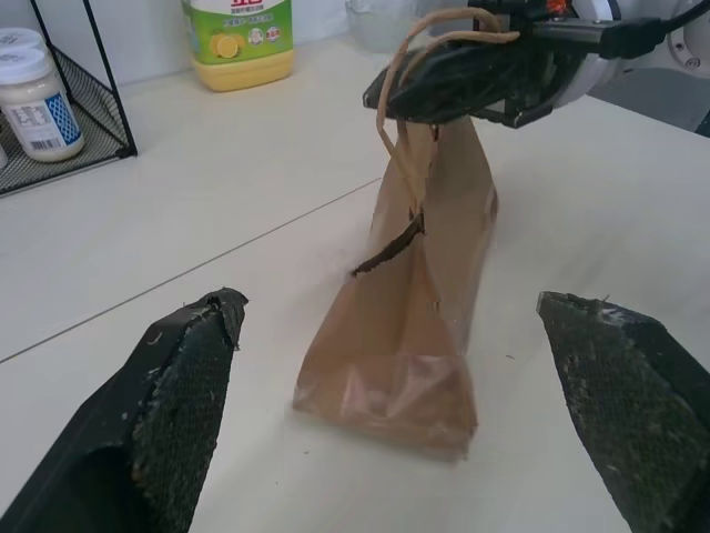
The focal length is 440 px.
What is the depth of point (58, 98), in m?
0.425
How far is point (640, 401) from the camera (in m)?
0.068
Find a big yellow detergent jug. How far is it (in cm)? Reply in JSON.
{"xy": [240, 38], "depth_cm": 55.4}
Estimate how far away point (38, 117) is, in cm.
41.7
